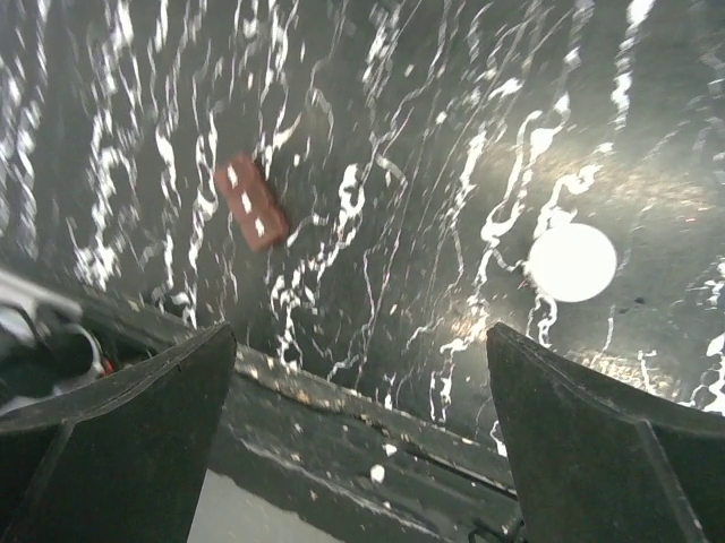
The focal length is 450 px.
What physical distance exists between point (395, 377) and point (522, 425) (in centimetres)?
29.1

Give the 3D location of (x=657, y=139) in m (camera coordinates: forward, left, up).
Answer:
(0.310, -0.208, 0.096)

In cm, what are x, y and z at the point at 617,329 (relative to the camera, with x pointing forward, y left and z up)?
(33.3, -19.2, -4.1)

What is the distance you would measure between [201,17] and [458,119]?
279 millimetres

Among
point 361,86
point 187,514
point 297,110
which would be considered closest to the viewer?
point 187,514

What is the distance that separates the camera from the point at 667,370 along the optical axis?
1.062ft

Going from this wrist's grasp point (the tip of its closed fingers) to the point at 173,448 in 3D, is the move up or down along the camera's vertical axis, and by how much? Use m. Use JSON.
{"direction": "down", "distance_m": 0.021}

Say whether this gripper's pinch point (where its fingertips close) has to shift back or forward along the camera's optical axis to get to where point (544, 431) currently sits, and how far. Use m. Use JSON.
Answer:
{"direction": "back", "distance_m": 0.047}

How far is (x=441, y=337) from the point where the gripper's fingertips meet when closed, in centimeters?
24.5

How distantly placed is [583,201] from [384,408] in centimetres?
24.4

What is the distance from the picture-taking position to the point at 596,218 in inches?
12.98

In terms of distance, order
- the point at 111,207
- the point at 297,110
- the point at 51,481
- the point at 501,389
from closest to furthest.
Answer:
the point at 51,481
the point at 501,389
the point at 297,110
the point at 111,207

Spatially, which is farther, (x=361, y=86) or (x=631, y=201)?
(x=361, y=86)

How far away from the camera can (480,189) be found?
0.357 meters

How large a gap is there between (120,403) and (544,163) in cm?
33.4

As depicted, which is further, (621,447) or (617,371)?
(617,371)

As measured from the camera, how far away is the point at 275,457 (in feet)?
1.506

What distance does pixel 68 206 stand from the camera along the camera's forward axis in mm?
526

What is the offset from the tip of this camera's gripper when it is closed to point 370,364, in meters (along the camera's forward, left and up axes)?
(0.259, -0.009, -0.062)

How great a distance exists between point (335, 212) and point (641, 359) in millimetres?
273

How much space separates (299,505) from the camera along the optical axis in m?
0.453

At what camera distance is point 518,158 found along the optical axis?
345 millimetres

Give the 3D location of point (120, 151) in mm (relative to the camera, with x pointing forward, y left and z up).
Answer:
(488, 269, 139)

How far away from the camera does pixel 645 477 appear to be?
0.066 m

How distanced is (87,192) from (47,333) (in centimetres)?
16.6

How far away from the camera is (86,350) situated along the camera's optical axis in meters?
0.507

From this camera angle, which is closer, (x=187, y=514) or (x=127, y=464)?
(x=127, y=464)
